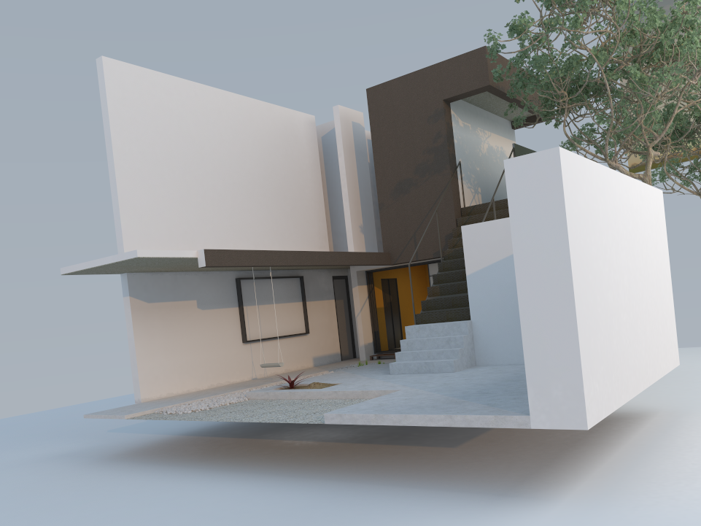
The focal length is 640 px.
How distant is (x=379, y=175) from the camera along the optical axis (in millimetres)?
13873

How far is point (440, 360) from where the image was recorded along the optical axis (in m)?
9.92

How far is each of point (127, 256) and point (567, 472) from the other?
20.6 feet

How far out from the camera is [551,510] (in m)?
5.23

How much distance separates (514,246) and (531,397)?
1318mm

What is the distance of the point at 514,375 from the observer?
27.9 feet

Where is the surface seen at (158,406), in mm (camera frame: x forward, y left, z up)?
(9730, 2957, -2207)

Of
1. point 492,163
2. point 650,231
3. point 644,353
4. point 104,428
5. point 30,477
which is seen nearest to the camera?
point 644,353

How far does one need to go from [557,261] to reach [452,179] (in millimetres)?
7672

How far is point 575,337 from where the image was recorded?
534cm

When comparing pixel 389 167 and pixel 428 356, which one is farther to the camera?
pixel 389 167

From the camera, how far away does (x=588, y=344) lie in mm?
5518

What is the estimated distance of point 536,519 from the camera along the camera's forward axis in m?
5.04

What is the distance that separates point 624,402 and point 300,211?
950 cm

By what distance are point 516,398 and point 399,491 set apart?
154cm

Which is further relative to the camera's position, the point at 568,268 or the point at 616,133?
the point at 616,133

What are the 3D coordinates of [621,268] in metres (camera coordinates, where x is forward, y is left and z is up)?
(6.69, -2.79, -0.06)

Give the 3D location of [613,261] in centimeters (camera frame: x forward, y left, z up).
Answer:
(647, -262, 1)

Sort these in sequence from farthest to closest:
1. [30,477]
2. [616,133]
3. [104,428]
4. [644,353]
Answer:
[104,428] → [616,133] → [30,477] → [644,353]

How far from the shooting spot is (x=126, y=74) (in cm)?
1135

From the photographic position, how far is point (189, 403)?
9.89m

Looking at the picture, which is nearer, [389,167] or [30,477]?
[30,477]

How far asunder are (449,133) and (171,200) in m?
5.56
